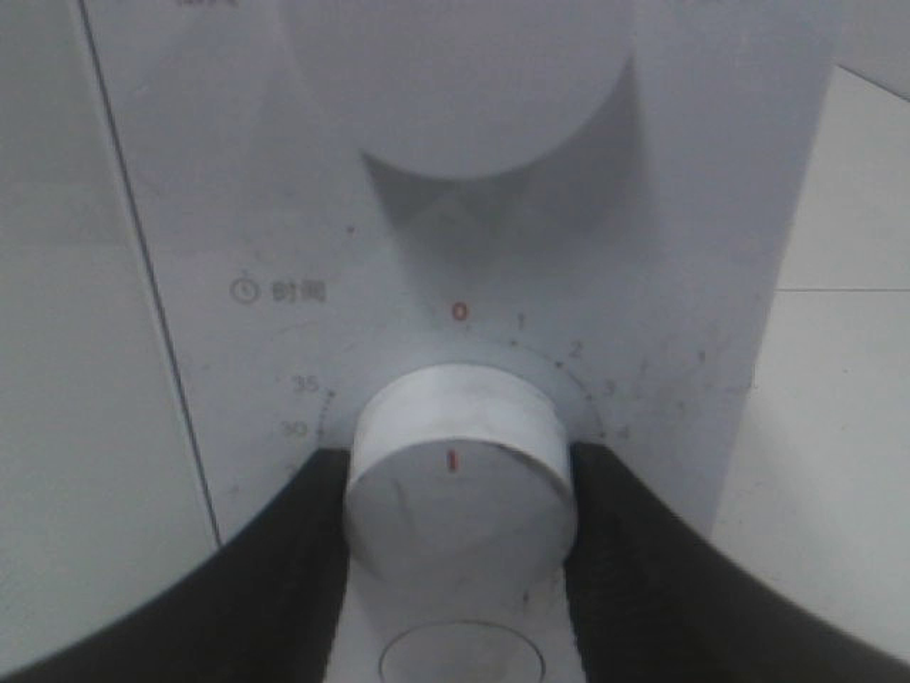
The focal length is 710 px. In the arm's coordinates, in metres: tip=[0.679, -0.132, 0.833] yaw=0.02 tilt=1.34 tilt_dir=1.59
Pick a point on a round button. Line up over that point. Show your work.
Round button: pixel (462, 662)
Where the gripper would land: (456, 501)
Error right in the picture ≈ 0.003 m
Error up in the picture ≈ 0.004 m
Picture right, in the arm's axes = (cos(yaw), sin(yaw)) = (cos(0.02), sin(0.02)) = (1.000, 0.020)
Picture up, in the arm's axes = (-sin(yaw), cos(yaw)) = (-0.020, 1.000)
Move = error right * picture right + error up * picture up = 0.003 * (1.000, 0.020) + 0.004 * (-0.020, 1.000) = (0.003, 0.004) m
Target = tip + move = (0.679, -0.132) + (0.003, 0.004) = (0.682, -0.128) m
Length of the move = sqrt(0.003^2 + 0.004^2) = 0.005 m
Lined up before the move (within 0.02 m)? 0.005 < 0.02, so yes
